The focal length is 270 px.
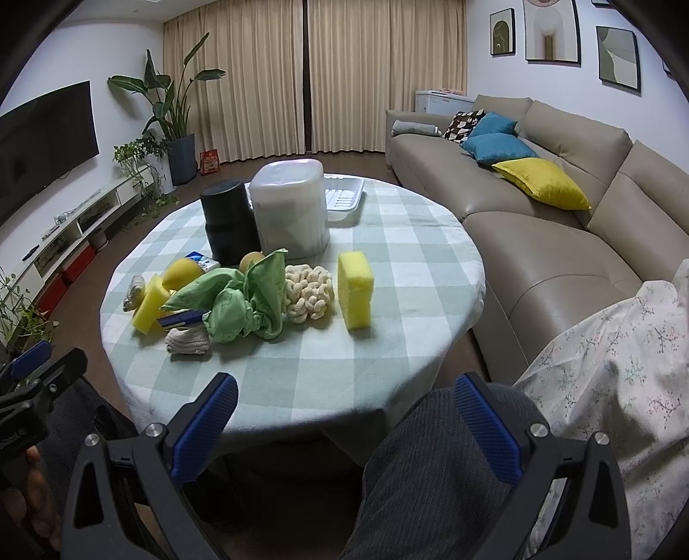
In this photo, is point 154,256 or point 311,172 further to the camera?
point 154,256

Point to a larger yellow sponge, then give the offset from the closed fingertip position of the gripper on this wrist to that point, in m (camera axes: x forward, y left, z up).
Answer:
[149, 304], offset (0.118, 0.230, 0.030)

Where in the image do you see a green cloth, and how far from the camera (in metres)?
(241, 306), 0.240 metres

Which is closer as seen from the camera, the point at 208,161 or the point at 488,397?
the point at 488,397

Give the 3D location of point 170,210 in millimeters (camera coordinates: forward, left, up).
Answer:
(1770, 1462, 745)

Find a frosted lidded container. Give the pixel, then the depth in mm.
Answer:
[293, 207], 316 mm

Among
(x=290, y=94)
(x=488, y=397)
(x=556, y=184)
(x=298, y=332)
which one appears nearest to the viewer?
(x=488, y=397)

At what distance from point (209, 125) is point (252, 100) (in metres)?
0.618

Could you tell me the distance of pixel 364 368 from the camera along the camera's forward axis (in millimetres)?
245

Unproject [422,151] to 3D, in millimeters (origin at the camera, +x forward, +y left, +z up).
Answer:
(1315, -450, 852)

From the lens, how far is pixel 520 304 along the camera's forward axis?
0.499 m

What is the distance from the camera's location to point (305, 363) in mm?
249

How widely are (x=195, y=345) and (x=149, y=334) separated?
0.102 m

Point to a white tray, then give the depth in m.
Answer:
(342, 198), 0.543 m

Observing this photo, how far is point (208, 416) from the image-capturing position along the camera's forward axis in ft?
0.265

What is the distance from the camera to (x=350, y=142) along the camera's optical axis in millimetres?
2666

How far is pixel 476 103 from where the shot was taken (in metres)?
1.626

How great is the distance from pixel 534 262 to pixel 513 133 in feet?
4.331

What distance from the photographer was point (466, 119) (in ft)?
5.308

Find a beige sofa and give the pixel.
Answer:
(549, 241)

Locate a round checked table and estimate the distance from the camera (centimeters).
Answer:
[414, 241], 41.2 centimeters

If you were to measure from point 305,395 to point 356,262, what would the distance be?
135 mm

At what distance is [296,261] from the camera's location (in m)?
0.374
